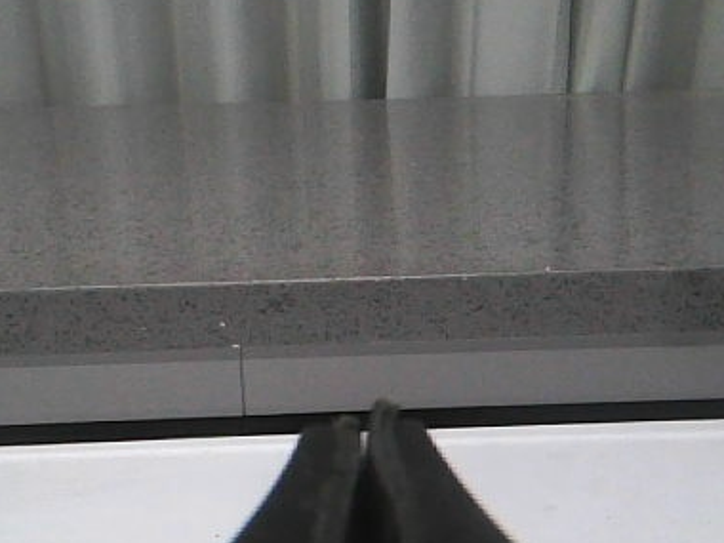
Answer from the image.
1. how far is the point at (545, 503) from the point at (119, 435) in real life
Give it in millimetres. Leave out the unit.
251
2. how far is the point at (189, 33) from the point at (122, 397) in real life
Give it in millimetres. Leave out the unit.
672
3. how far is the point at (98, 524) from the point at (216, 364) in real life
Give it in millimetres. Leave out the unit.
112
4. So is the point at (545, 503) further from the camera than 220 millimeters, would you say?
yes
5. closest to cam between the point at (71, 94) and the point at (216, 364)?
point at (216, 364)
